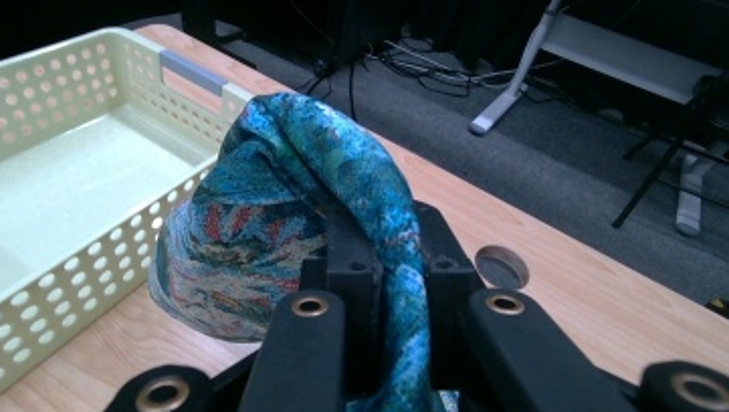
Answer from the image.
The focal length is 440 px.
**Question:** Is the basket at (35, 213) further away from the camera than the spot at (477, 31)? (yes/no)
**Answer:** No.

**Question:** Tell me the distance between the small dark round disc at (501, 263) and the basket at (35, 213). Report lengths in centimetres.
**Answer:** 40.4 centimetres.

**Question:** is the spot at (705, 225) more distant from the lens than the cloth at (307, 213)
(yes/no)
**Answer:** Yes.

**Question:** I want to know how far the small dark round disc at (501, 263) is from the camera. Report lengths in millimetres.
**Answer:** 410 millimetres.

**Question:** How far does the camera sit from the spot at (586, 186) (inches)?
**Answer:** 64.0 inches.

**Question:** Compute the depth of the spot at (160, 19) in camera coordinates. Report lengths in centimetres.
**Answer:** 177.1 centimetres.

